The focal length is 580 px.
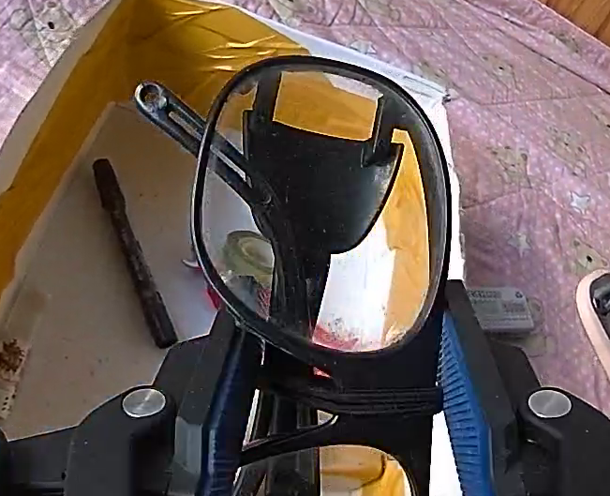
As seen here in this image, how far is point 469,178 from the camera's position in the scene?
49.3 centimetres

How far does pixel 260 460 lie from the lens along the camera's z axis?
11.3 centimetres

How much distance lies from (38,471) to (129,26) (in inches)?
12.68

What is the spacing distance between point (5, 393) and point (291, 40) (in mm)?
260

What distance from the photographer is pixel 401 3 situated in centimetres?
60.9

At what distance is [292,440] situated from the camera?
0.11 metres

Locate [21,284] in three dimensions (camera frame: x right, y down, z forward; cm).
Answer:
(-16.0, 2.6, 30.0)

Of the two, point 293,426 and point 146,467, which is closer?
point 146,467

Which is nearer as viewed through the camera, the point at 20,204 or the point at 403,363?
the point at 403,363

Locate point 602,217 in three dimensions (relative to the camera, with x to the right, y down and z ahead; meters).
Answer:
(0.305, -0.023, 0.539)

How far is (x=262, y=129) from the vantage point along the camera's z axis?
126 mm

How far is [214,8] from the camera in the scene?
32.1 cm

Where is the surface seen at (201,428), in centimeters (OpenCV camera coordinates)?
(-1.5, 2.6, 7.9)

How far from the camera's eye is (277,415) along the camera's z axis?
0.369 ft

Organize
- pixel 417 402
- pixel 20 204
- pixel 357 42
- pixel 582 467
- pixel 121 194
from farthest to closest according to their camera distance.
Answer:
pixel 357 42 > pixel 121 194 > pixel 20 204 > pixel 417 402 > pixel 582 467

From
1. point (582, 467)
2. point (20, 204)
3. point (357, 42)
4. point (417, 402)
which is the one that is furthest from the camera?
point (357, 42)

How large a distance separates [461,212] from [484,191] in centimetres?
4.2

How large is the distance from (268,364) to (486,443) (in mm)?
47

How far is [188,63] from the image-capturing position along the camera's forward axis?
0.36 metres

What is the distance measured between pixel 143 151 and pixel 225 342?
12.16 inches

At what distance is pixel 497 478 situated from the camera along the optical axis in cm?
7.2

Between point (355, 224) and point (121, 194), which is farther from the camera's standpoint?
point (121, 194)

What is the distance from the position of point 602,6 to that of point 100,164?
2.188ft
